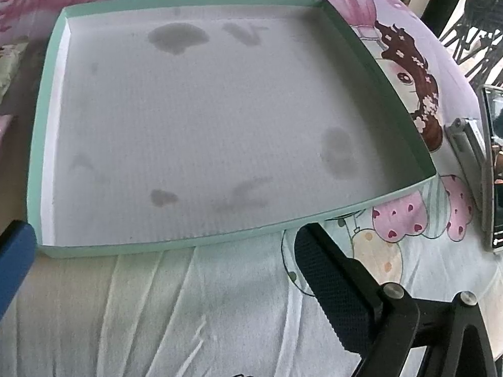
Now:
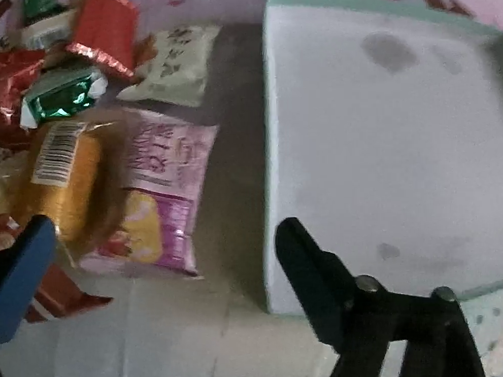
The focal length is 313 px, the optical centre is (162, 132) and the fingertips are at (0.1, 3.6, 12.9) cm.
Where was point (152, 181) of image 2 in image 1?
out of view
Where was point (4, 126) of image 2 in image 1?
out of view
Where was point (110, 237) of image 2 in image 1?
out of view
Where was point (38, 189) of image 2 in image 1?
out of view
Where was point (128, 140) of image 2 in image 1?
out of view
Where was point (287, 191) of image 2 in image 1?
[65, 157]
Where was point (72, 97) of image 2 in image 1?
out of view
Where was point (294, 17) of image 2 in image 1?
[83, 24]
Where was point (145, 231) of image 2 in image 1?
out of view
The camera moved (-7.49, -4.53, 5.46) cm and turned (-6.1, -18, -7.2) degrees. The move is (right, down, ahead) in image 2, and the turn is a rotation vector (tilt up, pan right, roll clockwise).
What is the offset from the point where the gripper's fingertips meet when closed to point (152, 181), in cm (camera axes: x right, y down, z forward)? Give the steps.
Match in image 1: out of view, so can't triangulate
Depth by eye ≈ 16.5 cm
Right of the camera = (x − centre x) × depth / focal length = (152 − 162) × 16.5 / 313 = -0.5 cm
Down from the camera = (y − centre y) × depth / focal length = (181 − 132) × 16.5 / 313 = 2.6 cm
From the fingertips = (right, down, depth) − fingertips = (-0.5, 2.6, 16.5) − (0.1, 3.6, 12.9) = (-0.6, -1.0, 3.6) cm
Between the fingers? no
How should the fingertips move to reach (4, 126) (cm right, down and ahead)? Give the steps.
Match in image 1: out of view, so can't triangulate
Depth by eye ≈ 22.1 cm
Right of the camera ≈ -12.3 cm
Down from the camera ≈ -0.5 cm
From the fingertips = (right, down, depth) − fingertips = (-12.3, -0.5, 22.1) − (0.1, 3.6, 12.9) = (-12.4, -4.1, 9.2) cm
Between the fingers? no
